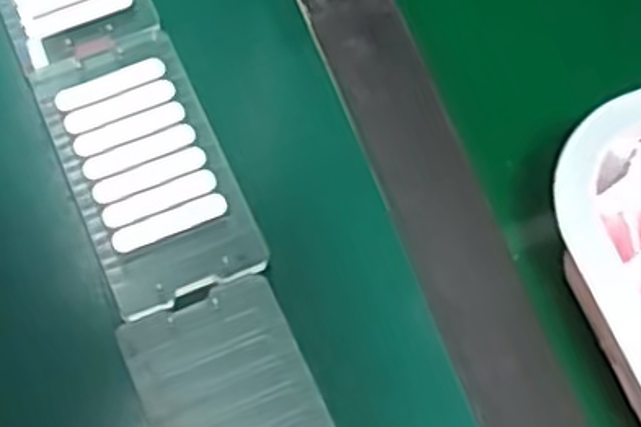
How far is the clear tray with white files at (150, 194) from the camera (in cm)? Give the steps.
Endpoints: (103, 52), (197, 294)
Actual size ≈ 11.3 cm
Apparent size = √((197 − 103)² + (294 − 52)²) = 260 px
Focal length ≈ 940 px
Distance from the camera = focal length × actual size ÷ apparent size = 940 × 11.3 ÷ 260 = 40.9 cm
